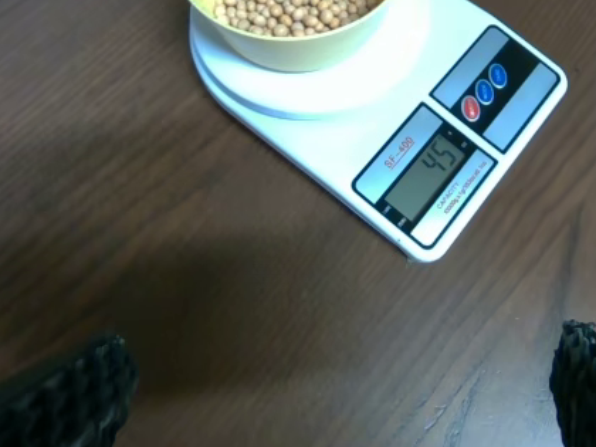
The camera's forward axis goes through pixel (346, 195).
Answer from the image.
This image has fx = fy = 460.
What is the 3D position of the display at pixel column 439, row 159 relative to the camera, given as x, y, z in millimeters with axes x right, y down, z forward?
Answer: (52, -20, 256)
